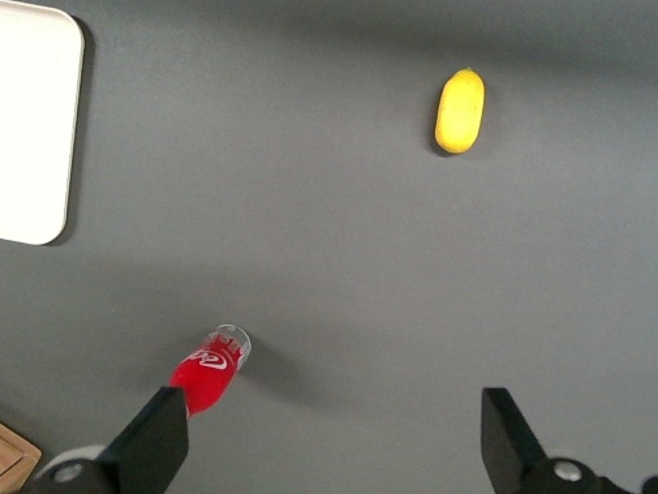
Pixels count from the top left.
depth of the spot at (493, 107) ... 53.9 cm
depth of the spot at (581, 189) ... 54.8 cm
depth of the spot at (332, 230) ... 57.8 cm
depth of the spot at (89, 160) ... 58.7 cm
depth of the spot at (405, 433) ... 62.2 cm
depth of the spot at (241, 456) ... 64.4 cm
